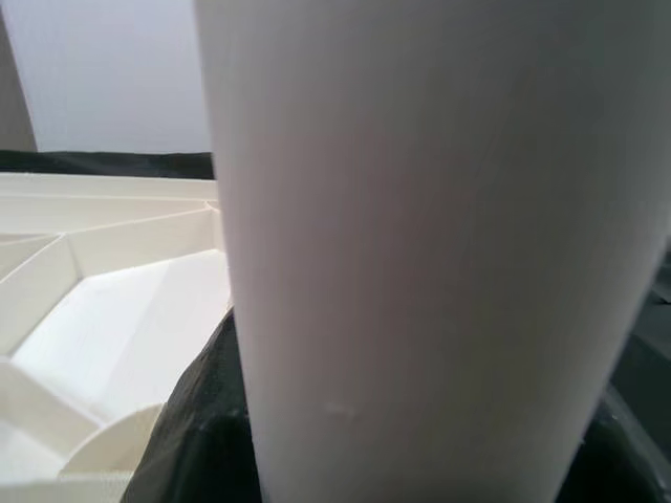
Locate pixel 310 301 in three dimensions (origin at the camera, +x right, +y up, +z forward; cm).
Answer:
(-0.3, -0.6, 4.8)

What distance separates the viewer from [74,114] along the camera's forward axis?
1.719ft

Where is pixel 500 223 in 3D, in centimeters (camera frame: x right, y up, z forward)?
(1.6, 0.2, 4.2)

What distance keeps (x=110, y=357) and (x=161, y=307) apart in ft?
0.157

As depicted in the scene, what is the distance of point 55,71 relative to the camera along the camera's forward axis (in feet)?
1.668

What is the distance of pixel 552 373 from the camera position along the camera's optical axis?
51 millimetres

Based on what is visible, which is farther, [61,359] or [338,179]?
[61,359]

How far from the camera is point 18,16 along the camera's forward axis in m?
0.491

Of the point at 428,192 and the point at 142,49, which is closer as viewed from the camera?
the point at 428,192

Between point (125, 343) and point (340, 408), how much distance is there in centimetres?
19.0

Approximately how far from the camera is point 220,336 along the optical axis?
6.7 cm

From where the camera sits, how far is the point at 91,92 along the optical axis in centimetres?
51.3

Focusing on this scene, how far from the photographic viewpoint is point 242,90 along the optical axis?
1.74 inches

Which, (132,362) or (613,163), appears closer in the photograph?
(613,163)

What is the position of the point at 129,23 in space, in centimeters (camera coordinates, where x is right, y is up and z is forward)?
(-23.5, 25.4, 48.2)

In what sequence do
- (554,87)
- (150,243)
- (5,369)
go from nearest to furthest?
(554,87)
(5,369)
(150,243)

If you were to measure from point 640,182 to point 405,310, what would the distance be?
27mm

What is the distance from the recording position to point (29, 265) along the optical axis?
0.248 m

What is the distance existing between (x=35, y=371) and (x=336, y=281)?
0.200 metres

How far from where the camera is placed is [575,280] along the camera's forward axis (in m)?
0.046

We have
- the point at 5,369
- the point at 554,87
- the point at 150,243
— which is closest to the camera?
the point at 554,87

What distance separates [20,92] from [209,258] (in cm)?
41.4

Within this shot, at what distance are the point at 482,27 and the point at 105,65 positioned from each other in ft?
1.899
